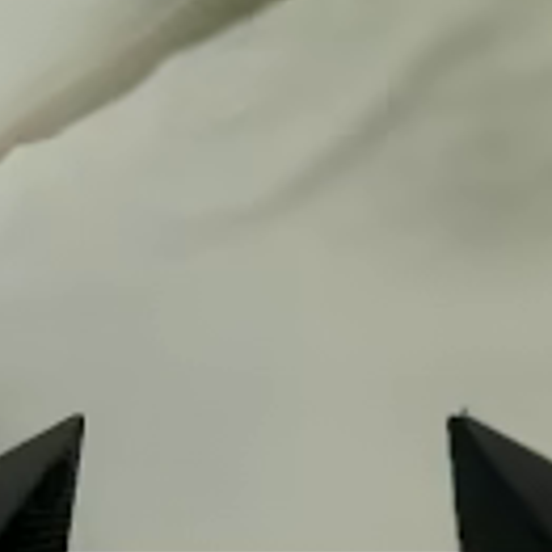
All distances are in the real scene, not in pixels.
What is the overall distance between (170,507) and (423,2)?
0.677ft

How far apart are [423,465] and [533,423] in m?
0.04

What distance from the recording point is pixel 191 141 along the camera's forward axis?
301 mm

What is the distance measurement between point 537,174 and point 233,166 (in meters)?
0.10

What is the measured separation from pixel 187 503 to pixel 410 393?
0.11 meters

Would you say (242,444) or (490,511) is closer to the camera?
(490,511)

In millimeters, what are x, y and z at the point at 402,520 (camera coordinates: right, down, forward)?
(37, 71, 283)

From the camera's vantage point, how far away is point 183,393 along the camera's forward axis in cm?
33.4

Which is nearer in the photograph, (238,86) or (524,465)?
(524,465)

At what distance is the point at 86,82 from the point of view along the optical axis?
32.6cm

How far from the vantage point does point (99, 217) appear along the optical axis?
34.0 centimetres

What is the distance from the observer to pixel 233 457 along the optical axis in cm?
32.5

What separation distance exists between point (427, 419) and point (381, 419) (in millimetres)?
16

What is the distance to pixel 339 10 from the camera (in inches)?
9.98

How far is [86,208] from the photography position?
0.34 metres

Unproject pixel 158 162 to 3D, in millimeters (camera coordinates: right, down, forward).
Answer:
(-38, -37, 313)

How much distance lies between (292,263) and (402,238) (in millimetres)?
40

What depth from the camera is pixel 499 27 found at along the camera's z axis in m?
0.23

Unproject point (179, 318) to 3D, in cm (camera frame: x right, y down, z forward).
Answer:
(-3.3, 1.4, 32.5)

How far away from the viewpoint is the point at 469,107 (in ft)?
0.78
